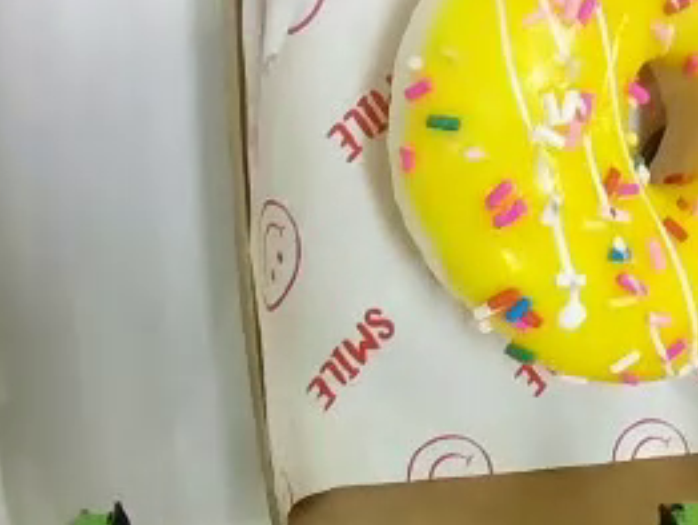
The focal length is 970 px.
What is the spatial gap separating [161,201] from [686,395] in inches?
4.48

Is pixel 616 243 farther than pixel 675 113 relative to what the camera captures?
No

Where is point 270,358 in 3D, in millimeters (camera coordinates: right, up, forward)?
(-14, -17, 167)

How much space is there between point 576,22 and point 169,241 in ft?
0.25

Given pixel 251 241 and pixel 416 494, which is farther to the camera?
pixel 416 494

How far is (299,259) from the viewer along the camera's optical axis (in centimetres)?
16.7

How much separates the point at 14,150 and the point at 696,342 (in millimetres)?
119

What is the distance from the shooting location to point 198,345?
16.9 centimetres

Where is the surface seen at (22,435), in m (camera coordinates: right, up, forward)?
(-0.058, -0.030, 0.161)

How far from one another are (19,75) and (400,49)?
6.3 centimetres

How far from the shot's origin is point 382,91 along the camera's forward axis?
169mm

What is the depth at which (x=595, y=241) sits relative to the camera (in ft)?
0.48

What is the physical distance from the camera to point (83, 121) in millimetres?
155

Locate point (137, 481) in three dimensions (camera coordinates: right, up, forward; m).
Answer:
(-0.039, -0.040, 0.171)

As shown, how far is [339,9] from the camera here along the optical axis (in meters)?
0.16

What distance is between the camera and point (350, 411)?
6.98 inches

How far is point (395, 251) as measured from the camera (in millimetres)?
175

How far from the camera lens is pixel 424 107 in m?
0.14

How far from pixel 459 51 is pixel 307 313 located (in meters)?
0.06

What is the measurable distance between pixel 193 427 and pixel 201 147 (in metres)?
0.05
